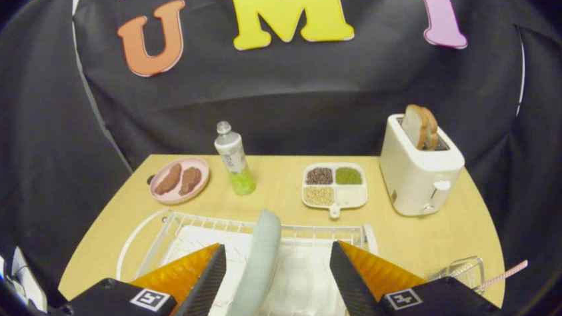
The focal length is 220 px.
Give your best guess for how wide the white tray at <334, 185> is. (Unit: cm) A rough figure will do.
17 centimetres
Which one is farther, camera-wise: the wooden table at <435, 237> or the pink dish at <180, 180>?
the pink dish
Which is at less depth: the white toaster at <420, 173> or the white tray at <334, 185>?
the white toaster
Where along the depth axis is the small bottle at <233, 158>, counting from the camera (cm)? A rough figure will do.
49 centimetres
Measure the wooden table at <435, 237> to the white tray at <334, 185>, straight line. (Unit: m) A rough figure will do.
0.31 metres
